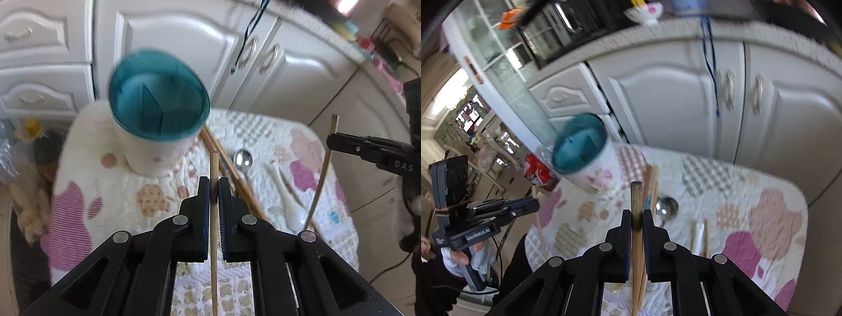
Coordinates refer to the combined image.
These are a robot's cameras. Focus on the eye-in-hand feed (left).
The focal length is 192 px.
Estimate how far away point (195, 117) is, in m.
0.23
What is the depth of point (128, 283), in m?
0.05
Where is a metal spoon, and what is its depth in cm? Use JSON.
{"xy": [242, 160], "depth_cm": 33.5}
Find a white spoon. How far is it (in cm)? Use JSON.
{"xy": [292, 208], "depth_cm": 32.1}
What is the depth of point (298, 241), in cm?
6.4
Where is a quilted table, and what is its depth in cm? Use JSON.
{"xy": [115, 208], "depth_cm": 22.8}
